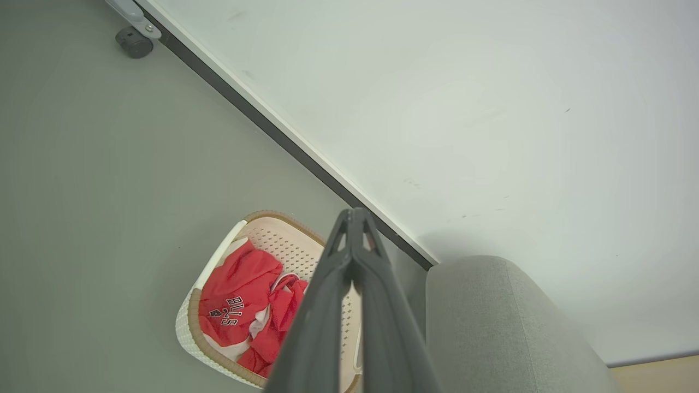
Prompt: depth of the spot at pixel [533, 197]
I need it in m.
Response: Approximately 0.705 meters.

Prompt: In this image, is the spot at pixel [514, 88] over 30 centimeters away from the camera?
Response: yes

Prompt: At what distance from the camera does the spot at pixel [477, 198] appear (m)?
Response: Its depth is about 0.736 meters.

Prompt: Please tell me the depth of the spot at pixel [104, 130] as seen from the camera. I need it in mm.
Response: The depth is 444 millimeters.

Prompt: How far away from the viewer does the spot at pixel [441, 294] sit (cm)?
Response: Close to 70.4 centimeters.

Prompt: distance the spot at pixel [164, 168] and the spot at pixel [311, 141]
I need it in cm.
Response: About 34.5 centimeters, straight-line.

